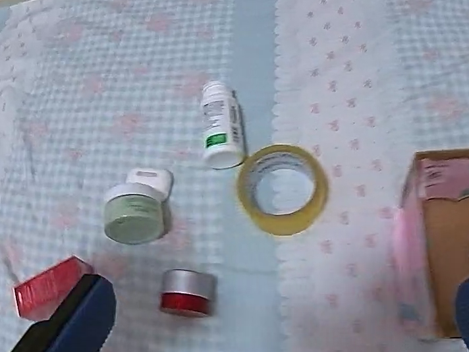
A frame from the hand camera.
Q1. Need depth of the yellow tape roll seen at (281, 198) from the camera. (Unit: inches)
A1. approx. 17.7 inches

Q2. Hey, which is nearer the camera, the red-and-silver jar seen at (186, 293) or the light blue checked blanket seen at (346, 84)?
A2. the red-and-silver jar

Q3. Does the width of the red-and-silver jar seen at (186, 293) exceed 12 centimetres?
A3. no

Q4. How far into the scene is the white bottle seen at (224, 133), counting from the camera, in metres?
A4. approx. 0.447 metres

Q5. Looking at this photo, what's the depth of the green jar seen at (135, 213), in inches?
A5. approx. 15.8 inches

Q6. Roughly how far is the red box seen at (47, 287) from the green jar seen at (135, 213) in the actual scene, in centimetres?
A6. approx. 14.1 centimetres

